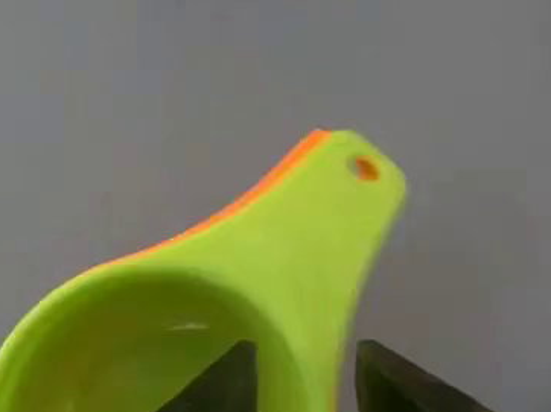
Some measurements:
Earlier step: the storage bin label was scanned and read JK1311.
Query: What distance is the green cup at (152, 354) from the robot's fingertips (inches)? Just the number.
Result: 1.9
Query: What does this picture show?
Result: A lime green measuring cup with an orange one just behind it lies on a plain grey surface, with two dark gripper fingers at the bottom edge.
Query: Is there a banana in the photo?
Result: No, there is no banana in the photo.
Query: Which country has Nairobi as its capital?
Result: Nairobi is the capital of Kenya.
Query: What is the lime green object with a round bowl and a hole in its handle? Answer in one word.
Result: Cup
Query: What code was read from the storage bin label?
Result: The storage bin label read JK1311.
